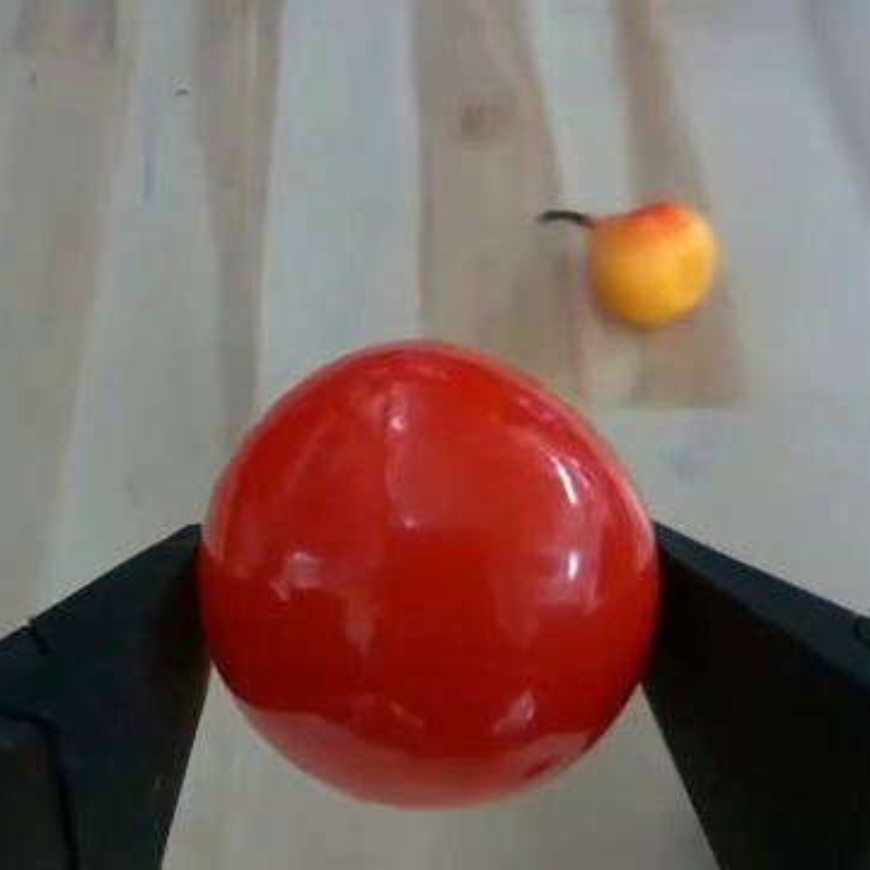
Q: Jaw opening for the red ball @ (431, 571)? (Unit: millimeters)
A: 50
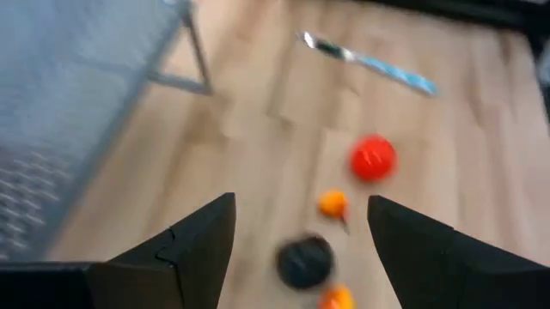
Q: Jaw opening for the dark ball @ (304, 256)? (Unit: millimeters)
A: 54
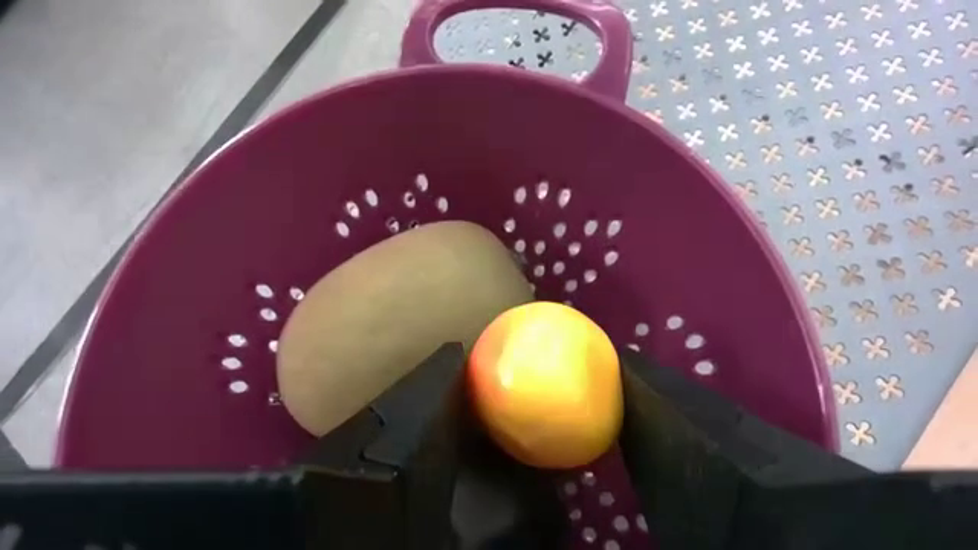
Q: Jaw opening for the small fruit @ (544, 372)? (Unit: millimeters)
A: 27
